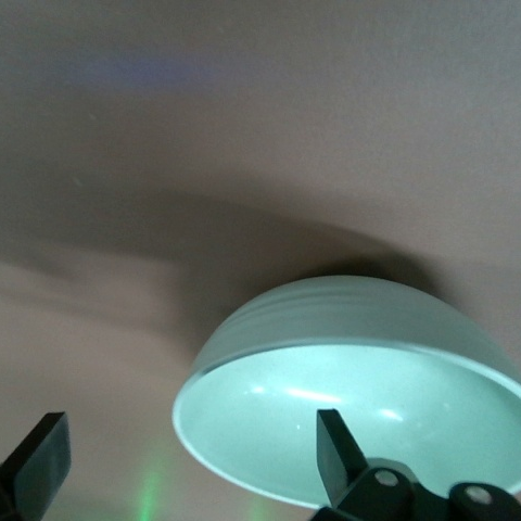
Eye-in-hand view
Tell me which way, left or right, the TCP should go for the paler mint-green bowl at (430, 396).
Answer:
right
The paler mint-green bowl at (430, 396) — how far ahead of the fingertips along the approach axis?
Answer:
24 millimeters
